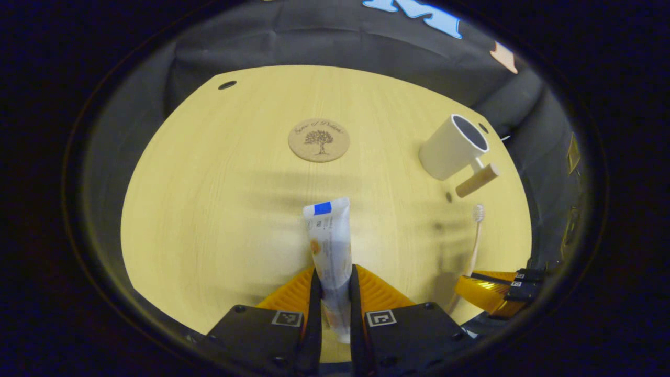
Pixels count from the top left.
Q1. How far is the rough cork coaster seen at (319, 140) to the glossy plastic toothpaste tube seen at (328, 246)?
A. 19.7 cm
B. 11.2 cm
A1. A. 19.7 cm

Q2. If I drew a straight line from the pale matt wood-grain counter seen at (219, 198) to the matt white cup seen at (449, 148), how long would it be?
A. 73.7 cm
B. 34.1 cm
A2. B. 34.1 cm

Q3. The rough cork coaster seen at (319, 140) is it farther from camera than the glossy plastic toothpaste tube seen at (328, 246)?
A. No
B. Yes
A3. B. Yes

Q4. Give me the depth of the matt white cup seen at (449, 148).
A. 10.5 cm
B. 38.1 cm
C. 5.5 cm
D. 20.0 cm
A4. D. 20.0 cm

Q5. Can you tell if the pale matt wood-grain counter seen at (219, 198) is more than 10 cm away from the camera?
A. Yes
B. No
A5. A. Yes

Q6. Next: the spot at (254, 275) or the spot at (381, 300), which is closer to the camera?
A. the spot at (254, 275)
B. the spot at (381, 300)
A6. B. the spot at (381, 300)

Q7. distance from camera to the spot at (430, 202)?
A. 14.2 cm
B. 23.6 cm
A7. B. 23.6 cm

